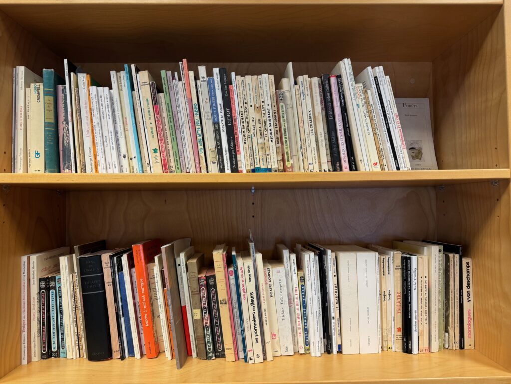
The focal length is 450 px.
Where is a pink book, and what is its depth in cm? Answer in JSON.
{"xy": [190, 114], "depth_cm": 79.2}
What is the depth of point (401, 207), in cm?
99.2
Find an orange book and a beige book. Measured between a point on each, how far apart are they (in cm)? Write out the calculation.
Orange book: at (144, 292), depth ≈ 81.3 cm
Beige book: at (223, 300), depth ≈ 79.6 cm
Offset in the image plane ≈ 14.4 cm
Depth offset = 81.3 - 79.6 = 1.7 cm
Distance = √(offset in the image plane² + depth offset²) = √(14.4² + 1.7²) = 14.5 cm
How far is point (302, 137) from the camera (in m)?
0.804
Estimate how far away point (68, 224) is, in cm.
96.1
